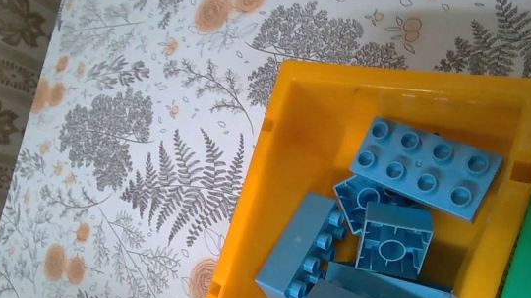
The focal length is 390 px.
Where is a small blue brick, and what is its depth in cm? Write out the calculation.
Pixel: (440, 172)
Edge pixels: (363, 142), (487, 189)
Size in pixels = √((487 - 363)² + (189 - 142)²) = 133 px
True size ≈ 6.2 cm
Distance from the camera = focal length × true size / size in pixels = 390 × 6.2 / 133 = 18.2 cm
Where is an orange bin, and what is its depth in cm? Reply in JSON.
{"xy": [324, 106], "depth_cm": 20.9}
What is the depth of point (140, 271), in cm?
34.3
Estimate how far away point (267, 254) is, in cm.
21.6
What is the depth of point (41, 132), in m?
0.47
